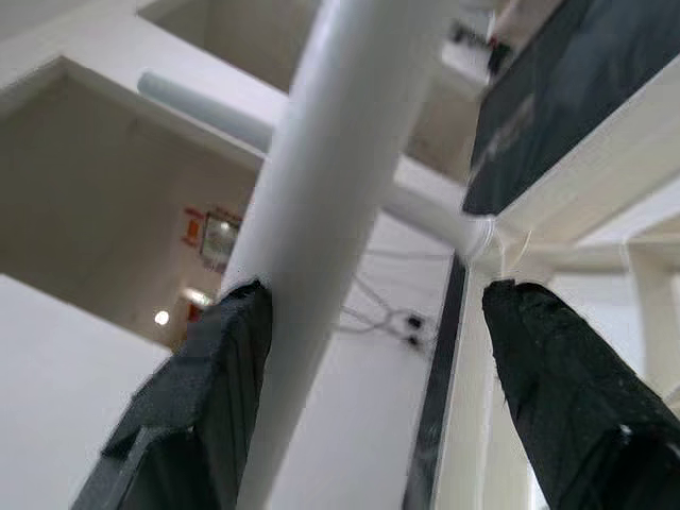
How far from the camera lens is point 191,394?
6.1 cm

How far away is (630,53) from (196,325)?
1.694ft

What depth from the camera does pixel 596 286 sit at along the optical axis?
0.305 m

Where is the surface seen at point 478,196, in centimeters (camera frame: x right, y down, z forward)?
(21.6, -8.4, 67.7)

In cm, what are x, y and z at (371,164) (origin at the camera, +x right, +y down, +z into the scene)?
(0.7, -1.9, 9.7)

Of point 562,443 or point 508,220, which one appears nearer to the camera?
point 562,443

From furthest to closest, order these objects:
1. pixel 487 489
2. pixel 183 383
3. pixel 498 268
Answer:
pixel 498 268 → pixel 487 489 → pixel 183 383

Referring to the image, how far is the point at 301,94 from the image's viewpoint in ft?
0.316

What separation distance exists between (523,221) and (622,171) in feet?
0.308

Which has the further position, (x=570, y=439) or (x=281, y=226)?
(x=281, y=226)

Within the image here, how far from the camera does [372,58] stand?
88 mm

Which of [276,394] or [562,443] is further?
[276,394]

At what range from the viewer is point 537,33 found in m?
0.782

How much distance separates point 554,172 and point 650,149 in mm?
71

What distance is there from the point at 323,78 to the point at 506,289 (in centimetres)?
6.0

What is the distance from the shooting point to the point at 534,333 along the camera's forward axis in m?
0.077

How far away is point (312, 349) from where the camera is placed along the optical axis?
0.107m

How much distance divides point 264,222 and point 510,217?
0.339 meters

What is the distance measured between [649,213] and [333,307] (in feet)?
0.909

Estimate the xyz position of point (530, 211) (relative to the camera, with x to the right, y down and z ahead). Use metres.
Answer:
(0.165, -0.033, 0.373)

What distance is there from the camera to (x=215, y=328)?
7.6 cm

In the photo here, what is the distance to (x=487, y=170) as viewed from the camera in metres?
0.697

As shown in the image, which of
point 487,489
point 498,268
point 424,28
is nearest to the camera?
point 424,28
